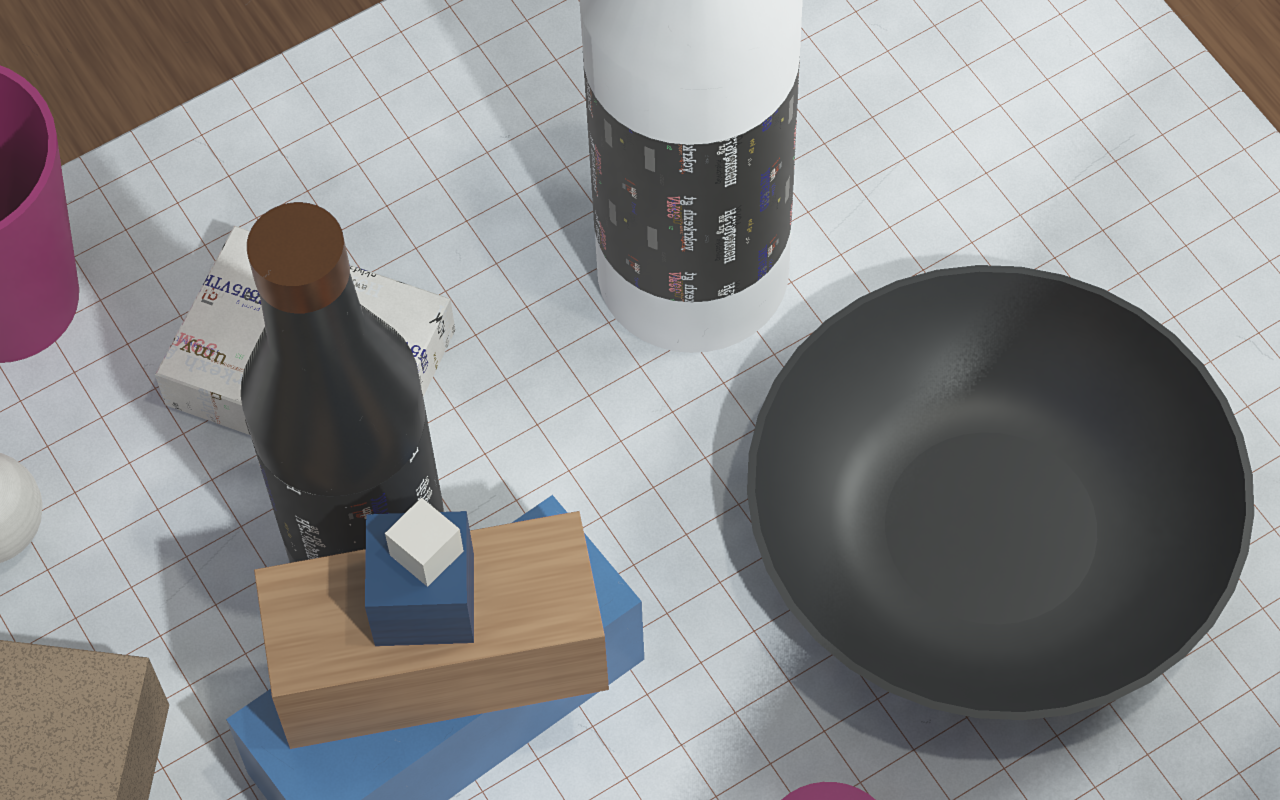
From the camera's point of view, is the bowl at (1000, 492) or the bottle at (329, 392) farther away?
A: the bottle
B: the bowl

B

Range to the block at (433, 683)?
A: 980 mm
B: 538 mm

A

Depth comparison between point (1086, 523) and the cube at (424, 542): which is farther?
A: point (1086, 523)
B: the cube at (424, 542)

A

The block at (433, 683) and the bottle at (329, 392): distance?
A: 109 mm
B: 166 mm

A

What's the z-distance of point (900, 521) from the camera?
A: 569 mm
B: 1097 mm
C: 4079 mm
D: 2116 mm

B

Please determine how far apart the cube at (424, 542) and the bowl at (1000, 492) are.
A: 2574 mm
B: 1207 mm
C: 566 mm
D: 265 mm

D

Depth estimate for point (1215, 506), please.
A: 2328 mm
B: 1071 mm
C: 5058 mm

B

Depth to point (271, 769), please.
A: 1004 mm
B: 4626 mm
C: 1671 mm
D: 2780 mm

A

